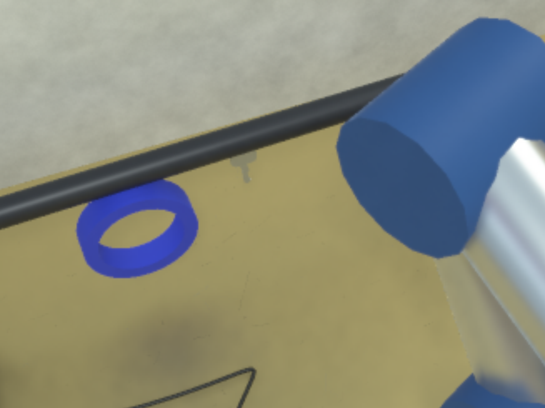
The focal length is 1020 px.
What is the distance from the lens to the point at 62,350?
37.22 inches

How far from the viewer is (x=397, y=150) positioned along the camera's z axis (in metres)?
0.54

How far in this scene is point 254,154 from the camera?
88.2cm

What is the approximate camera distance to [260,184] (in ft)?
3.45

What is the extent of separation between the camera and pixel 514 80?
21.75 inches

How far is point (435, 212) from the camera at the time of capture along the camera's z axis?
1.815 feet

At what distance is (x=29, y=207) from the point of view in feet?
2.70

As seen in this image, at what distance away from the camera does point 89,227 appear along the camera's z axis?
2.785ft

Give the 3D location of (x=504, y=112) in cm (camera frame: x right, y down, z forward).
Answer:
(12.4, -4.9, 54.4)

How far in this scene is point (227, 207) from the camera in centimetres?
103.5
